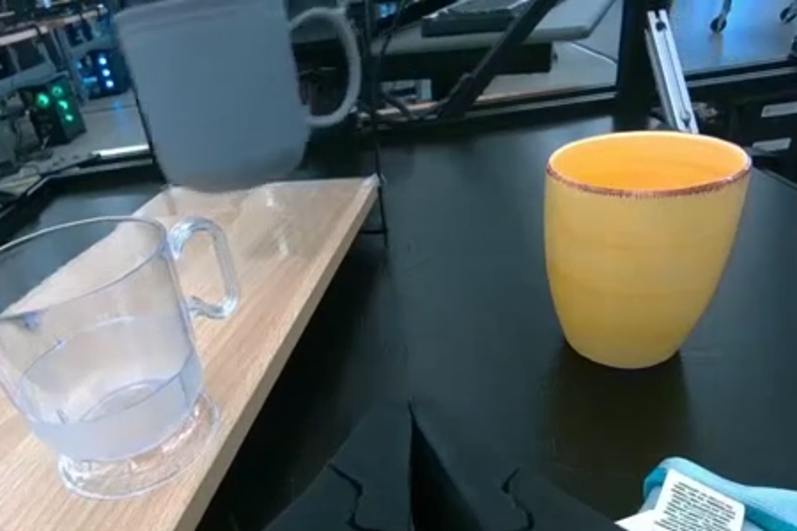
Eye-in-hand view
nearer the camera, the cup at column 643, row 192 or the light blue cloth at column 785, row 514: light blue cloth
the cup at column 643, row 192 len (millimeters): 123
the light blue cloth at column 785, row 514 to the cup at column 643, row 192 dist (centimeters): 13.1
